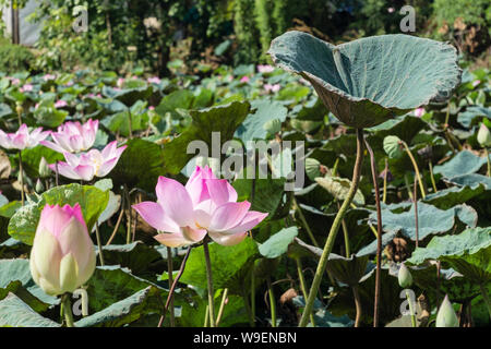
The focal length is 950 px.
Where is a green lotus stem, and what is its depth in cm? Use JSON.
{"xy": [334, 231], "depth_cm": 168.3}
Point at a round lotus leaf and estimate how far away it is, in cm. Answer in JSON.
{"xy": [371, 72], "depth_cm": 192.6}
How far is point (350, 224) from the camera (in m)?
2.855
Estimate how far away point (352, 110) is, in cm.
168.3
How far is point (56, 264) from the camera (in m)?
1.464
